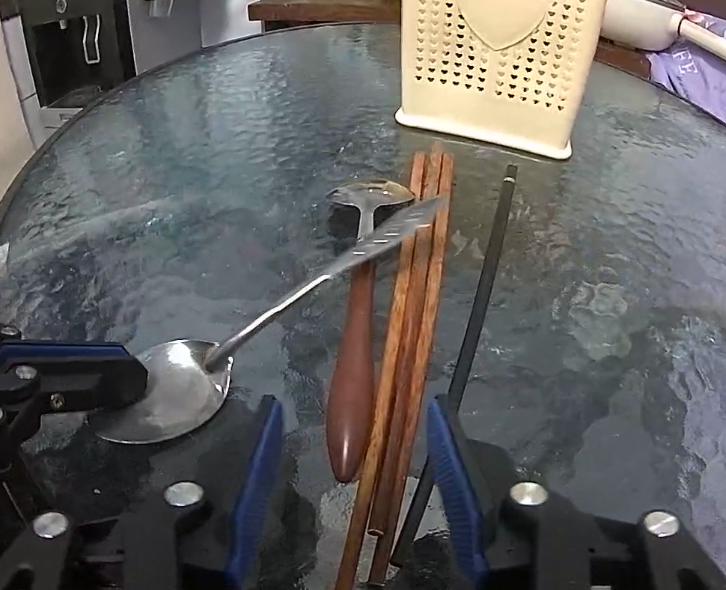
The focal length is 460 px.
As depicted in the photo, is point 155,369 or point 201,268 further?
point 201,268

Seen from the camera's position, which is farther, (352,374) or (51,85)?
(51,85)

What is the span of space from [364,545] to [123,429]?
96mm

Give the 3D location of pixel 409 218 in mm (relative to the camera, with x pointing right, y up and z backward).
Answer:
(23, 37, -221)

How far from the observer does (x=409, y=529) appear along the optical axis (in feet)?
0.42

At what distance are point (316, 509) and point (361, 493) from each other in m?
0.02

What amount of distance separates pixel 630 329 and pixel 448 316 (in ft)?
0.30

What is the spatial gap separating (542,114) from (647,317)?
0.545ft

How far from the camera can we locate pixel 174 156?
298 millimetres

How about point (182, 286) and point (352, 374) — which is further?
point (182, 286)

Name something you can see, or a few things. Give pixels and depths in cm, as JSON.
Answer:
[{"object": "chopsticks", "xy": [403, 359], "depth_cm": 16.9}]

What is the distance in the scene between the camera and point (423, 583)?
0.385 ft

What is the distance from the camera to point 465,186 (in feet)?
0.89

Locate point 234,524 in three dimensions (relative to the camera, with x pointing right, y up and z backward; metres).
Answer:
(-0.023, -0.041, -0.072)

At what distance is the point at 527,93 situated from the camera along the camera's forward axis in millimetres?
282

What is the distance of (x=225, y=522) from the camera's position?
0.07 metres

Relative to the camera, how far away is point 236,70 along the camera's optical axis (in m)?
0.44

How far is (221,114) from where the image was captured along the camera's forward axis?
350 mm
